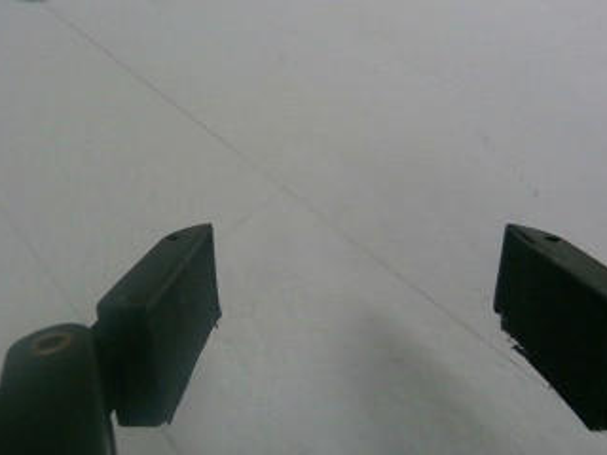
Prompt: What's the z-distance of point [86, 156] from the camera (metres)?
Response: 0.20 metres

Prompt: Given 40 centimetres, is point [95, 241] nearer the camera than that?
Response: Yes

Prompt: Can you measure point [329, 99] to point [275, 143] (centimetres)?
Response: 4 centimetres

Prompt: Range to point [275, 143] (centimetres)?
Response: 20 centimetres

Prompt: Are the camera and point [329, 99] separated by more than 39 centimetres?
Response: No

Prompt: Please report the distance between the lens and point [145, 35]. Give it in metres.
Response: 0.26 metres

